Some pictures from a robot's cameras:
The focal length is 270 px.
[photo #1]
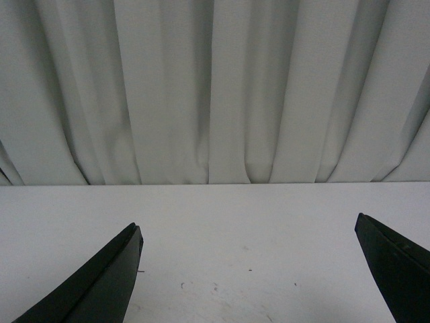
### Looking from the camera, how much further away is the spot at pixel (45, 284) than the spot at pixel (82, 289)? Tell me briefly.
Estimated 0.313 metres.

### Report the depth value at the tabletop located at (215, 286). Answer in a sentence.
The tabletop located at (215, 286) sits about 0.375 metres away.

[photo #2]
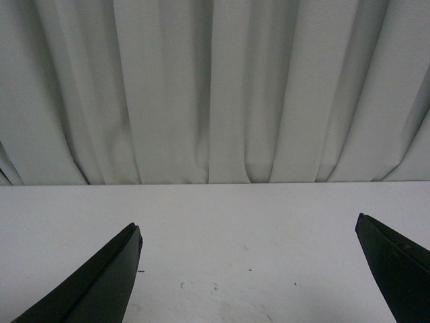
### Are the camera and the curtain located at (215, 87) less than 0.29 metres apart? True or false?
false

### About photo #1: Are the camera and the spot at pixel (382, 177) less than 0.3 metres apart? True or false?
false

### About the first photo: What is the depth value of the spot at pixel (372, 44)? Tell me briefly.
0.428 metres or so.

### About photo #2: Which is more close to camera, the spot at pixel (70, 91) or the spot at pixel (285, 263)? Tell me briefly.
The spot at pixel (285, 263), it seems.

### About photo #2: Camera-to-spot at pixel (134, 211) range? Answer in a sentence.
It's about 0.513 metres away.

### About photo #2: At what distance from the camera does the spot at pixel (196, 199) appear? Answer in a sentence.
It's about 0.546 metres away.

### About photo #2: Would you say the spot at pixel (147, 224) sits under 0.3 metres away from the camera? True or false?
false

